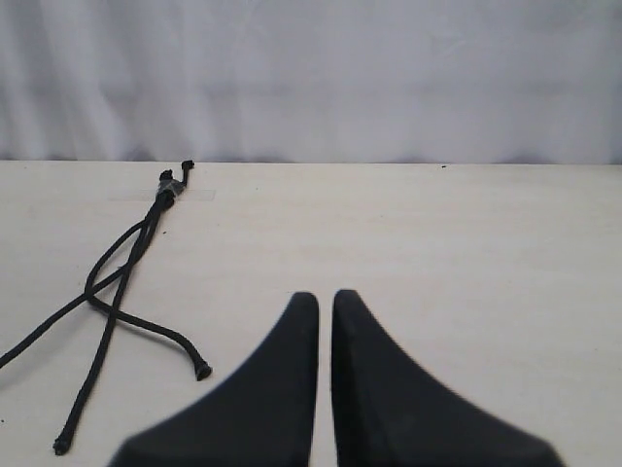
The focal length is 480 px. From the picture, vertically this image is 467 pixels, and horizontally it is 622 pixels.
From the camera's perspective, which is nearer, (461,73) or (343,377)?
(343,377)

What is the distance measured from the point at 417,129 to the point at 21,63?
58.5 cm

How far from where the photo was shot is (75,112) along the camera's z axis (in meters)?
0.732

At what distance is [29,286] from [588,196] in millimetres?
675

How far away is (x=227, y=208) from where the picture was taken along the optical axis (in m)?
0.618

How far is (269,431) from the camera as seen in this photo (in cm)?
5.8

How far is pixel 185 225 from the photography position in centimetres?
58.1

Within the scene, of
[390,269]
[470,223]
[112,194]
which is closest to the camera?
[390,269]

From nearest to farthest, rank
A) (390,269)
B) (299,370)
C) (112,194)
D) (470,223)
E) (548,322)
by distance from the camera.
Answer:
(299,370) < (548,322) < (390,269) < (470,223) < (112,194)

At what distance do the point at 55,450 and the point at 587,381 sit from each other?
1.246ft

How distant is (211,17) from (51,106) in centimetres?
28.5

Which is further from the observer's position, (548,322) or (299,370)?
(548,322)

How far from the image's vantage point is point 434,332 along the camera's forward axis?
16.25 inches

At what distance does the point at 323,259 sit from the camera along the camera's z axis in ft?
1.678

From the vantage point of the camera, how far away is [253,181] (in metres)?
0.694

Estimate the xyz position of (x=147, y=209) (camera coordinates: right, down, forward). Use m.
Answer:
(-0.209, -0.006, 0.617)

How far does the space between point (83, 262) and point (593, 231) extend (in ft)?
1.879

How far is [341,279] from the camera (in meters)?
0.480

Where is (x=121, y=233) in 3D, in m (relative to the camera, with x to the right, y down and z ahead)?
(-0.221, 0.022, 0.565)

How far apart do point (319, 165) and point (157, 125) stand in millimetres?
255

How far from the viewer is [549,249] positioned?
20.80 inches

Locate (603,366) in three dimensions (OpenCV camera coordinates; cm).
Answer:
(23.0, 11.9, 37.9)

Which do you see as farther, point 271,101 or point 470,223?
point 271,101
